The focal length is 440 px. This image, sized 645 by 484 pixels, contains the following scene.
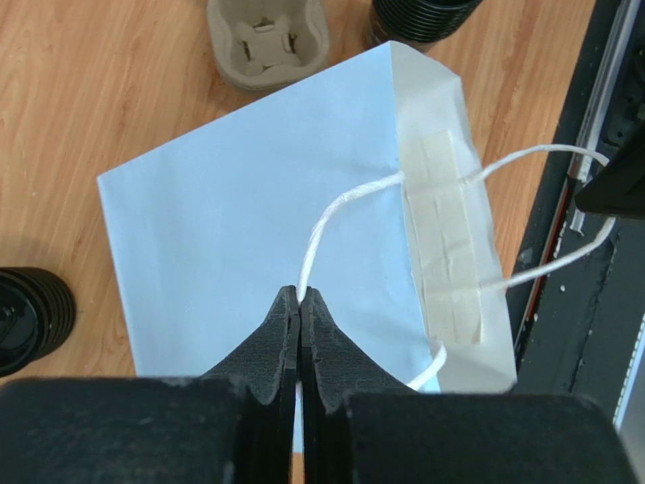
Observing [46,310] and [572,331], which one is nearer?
[46,310]

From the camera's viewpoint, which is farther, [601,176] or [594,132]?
[594,132]

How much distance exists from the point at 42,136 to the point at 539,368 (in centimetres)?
57.5

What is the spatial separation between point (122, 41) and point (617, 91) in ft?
1.749

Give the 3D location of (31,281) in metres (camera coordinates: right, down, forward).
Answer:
(-0.247, 0.034, 0.357)

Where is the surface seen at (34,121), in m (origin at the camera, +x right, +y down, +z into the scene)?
(-0.293, -0.123, 0.428)

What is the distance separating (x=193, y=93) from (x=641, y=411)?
0.592m

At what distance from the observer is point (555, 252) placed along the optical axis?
0.486 m

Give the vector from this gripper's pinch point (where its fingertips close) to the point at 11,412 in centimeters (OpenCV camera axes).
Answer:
(-1.5, -0.8, -11.8)

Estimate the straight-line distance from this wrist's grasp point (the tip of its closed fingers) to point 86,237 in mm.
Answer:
367

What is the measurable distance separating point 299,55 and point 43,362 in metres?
0.402

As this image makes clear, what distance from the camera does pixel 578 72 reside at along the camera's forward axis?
1.628 ft

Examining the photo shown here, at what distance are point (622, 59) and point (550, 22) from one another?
9.0 cm

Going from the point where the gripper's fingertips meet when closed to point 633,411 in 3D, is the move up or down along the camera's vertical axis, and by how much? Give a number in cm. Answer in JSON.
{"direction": "down", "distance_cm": 16.5}

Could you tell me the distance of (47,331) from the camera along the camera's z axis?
0.353 metres

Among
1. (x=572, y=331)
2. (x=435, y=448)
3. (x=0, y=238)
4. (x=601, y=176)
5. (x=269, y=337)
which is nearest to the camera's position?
(x=435, y=448)

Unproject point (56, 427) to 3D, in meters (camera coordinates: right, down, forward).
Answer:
(-0.019, 0.013, 0.030)

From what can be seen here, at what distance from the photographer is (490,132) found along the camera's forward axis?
482 millimetres

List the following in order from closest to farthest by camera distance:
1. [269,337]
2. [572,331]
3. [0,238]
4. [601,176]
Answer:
[269,337] < [601,176] < [0,238] < [572,331]

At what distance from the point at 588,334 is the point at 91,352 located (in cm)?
52.6

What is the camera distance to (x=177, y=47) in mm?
446

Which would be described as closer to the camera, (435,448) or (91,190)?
(435,448)

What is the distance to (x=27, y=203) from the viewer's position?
1.396 ft

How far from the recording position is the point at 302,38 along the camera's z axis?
0.417 m

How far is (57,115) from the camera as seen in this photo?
0.430m

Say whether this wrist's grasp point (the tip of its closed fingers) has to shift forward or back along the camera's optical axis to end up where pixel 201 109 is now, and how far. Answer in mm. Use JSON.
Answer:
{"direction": "forward", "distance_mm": 298}

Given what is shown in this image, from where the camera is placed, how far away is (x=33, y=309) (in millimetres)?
343
